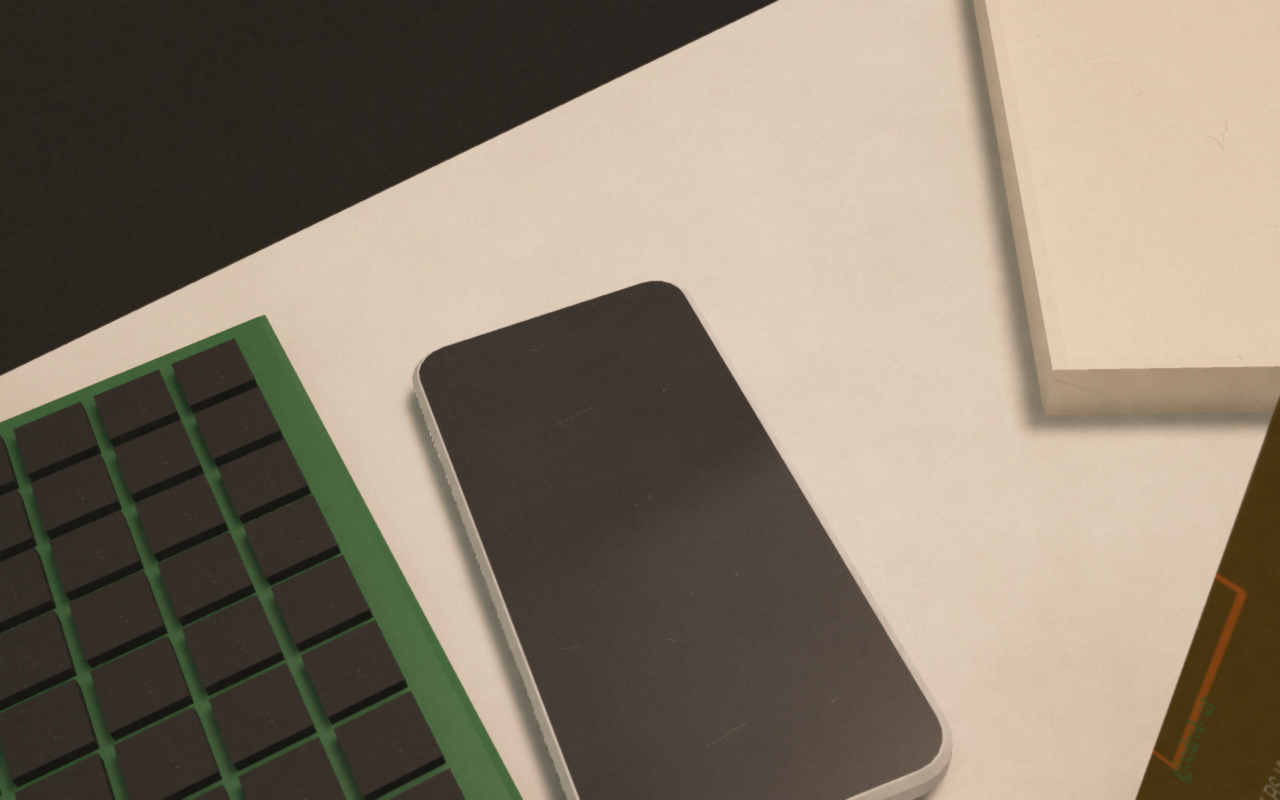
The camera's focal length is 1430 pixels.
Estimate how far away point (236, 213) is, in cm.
54.7
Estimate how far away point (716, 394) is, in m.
0.332
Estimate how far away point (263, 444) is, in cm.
32.5
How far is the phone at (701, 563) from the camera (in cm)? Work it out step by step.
Real size ≈ 7.1 cm
Edge pixels: (506, 636), (824, 518)
Size in pixels = √((824 − 506)² + (636 − 518)²) = 339 px
Depth = focal length × real size / size in pixels = 1430 × 7.1 / 339 = 29.9 cm
